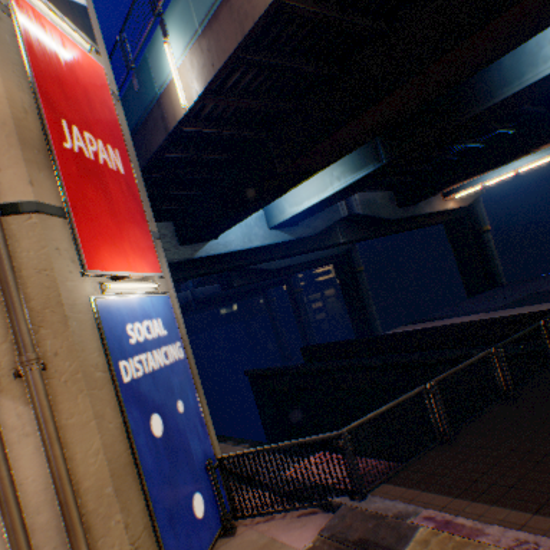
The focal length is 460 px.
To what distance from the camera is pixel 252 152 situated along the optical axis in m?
16.3

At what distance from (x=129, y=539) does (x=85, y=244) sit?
12.9 ft

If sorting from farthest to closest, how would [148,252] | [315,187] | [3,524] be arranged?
[315,187] → [148,252] → [3,524]

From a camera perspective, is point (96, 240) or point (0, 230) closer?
point (0, 230)

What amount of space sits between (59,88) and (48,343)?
4138 millimetres

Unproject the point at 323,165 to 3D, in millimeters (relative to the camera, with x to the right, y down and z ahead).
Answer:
(1672, -3754, 16026)

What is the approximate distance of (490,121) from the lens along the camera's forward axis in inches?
658

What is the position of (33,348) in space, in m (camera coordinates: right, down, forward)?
(-2.74, 0.83, 5.15)

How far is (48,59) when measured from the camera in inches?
281

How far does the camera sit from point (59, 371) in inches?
219

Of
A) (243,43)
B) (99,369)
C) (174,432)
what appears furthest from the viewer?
(243,43)

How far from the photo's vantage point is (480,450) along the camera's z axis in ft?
26.7

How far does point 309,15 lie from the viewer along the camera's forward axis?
9742mm

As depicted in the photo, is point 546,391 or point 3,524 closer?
point 3,524

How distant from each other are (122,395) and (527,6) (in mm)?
10155

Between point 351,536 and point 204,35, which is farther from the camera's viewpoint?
point 204,35

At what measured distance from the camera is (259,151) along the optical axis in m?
15.9

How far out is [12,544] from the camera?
466cm

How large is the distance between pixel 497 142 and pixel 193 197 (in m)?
17.4

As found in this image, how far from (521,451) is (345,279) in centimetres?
4382

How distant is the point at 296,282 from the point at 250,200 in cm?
5237

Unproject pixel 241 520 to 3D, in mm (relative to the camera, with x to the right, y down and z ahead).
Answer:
(-624, 4590, 8435)

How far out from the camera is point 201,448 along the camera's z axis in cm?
825
